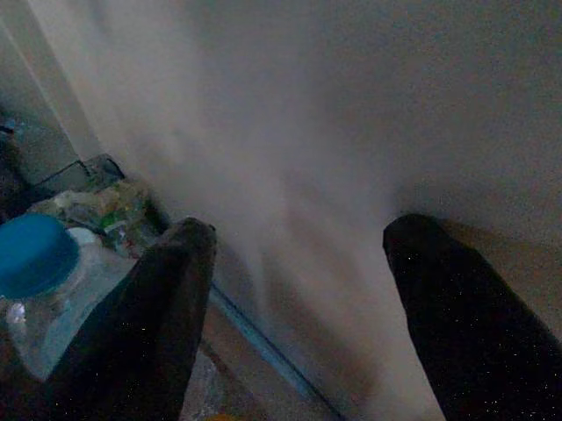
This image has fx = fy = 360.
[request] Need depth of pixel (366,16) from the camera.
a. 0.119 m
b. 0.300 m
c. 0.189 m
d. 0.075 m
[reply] d
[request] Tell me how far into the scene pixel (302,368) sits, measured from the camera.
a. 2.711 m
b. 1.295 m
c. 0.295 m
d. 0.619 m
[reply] c
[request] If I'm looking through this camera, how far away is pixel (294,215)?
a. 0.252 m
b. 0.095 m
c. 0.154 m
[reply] c
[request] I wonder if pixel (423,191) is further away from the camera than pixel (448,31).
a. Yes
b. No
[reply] a
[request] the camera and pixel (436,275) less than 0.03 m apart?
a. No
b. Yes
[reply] a
